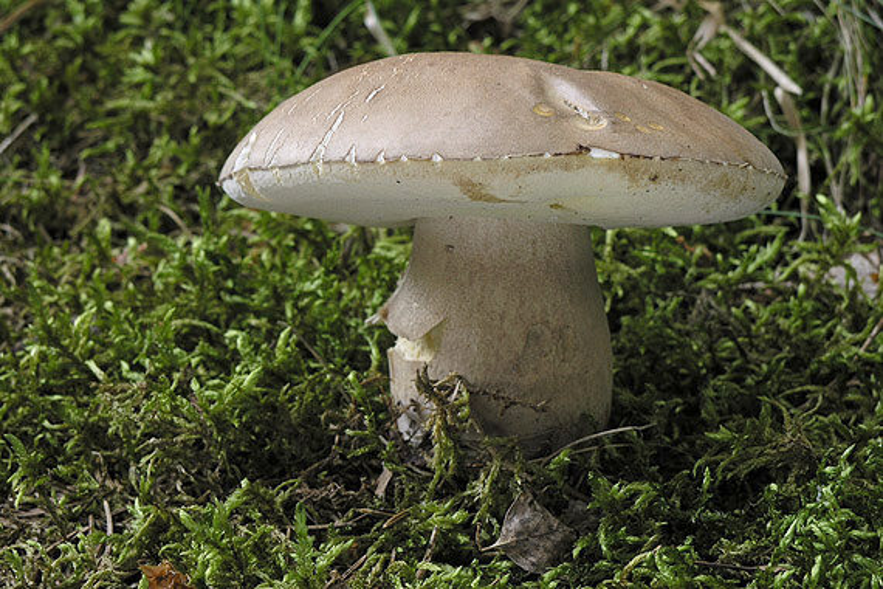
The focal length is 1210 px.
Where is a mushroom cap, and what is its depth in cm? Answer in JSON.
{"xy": [499, 146], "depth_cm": 24.7}
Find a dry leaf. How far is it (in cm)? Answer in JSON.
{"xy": [533, 535], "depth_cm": 29.4}
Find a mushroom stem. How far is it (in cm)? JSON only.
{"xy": [504, 326], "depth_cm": 30.7}
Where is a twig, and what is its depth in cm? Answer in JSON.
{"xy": [594, 437], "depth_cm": 31.7}
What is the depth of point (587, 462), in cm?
31.6
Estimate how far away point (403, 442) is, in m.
0.32
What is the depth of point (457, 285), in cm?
30.9
